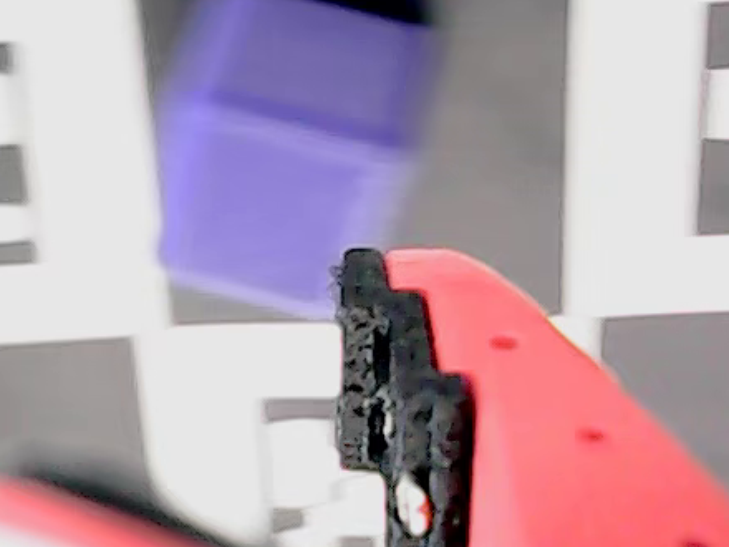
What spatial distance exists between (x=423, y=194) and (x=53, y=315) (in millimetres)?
95

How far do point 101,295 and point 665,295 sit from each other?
0.433ft

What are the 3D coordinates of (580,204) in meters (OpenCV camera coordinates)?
(0.048, -0.015, 0.239)

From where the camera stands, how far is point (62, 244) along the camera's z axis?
25.3 centimetres

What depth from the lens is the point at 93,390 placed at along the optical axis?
27.1 centimetres

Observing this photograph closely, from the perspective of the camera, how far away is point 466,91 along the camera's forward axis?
23.0 centimetres

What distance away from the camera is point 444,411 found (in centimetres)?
8.9

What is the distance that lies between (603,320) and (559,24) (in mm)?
70

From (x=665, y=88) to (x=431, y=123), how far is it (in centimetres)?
5.0

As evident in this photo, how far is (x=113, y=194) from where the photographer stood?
0.25m

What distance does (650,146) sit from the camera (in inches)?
9.16

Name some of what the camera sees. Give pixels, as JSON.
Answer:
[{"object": "blue cube", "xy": [284, 154]}]

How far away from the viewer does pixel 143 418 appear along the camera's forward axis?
0.27 metres

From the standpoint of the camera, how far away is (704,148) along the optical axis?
232 millimetres

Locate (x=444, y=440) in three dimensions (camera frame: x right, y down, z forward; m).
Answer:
(0.007, 0.014, 0.089)
